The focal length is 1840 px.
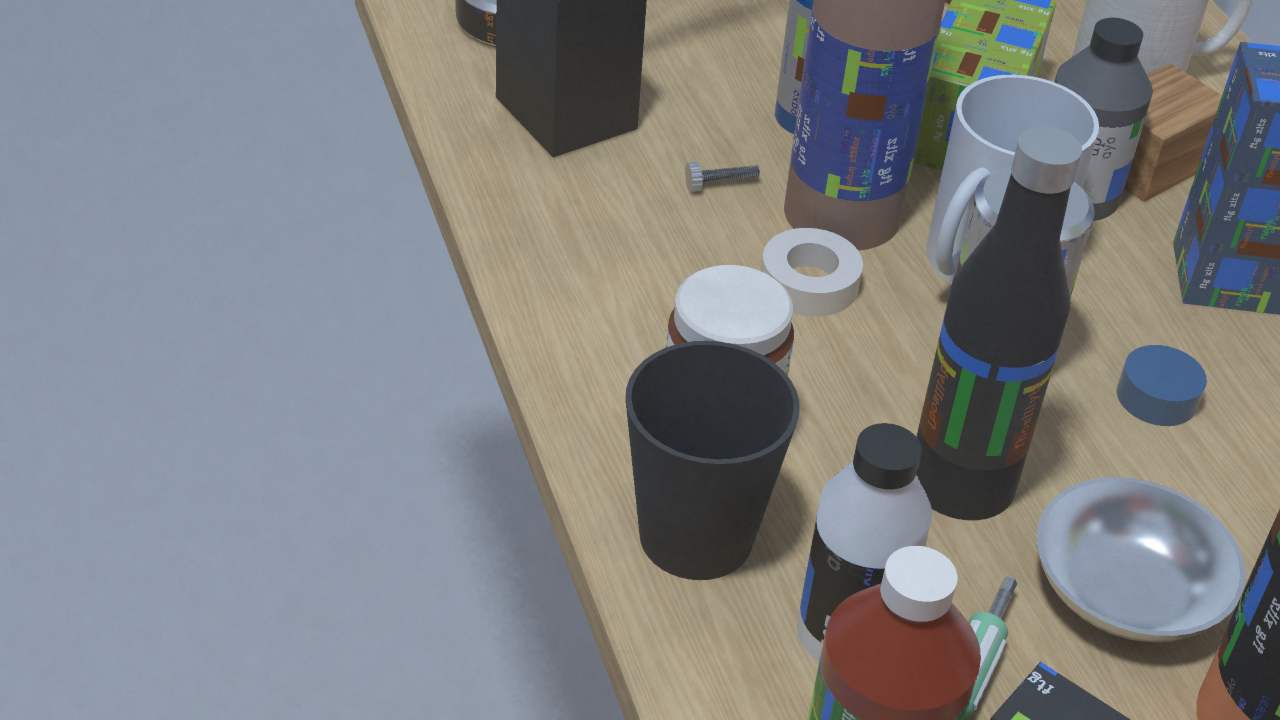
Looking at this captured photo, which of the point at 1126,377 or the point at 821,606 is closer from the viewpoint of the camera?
the point at 821,606

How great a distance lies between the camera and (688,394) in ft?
3.14

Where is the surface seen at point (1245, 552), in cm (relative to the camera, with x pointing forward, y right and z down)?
(99.7, 32.7, 10.4)

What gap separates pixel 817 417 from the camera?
3.454ft

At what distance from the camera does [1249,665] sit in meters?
0.85

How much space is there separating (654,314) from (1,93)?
6.132 ft

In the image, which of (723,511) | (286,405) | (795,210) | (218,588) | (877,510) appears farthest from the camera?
(286,405)

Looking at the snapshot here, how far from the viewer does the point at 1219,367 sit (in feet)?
3.62

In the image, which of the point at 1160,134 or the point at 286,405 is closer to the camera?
the point at 1160,134

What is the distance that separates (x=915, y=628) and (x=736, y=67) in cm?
62.6

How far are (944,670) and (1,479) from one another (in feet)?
5.33

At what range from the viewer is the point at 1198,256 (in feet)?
3.67

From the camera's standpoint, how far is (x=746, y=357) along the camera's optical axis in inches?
37.03

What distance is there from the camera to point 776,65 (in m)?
1.31

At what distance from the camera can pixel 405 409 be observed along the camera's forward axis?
2264mm

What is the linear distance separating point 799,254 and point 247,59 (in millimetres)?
1823

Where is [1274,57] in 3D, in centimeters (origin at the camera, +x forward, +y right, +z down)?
(107.1, 36.9, -17.6)

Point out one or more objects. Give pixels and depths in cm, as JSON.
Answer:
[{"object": "bolt", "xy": [701, 176], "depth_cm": 118.4}]
